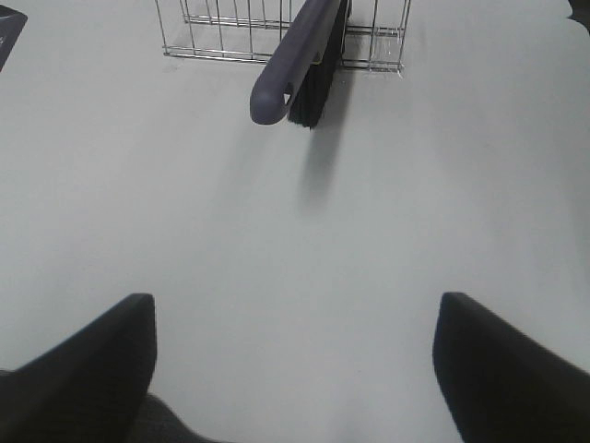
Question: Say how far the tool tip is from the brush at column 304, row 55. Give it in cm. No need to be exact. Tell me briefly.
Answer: From the end effector fingertips to the brush at column 304, row 55 it is 29 cm.

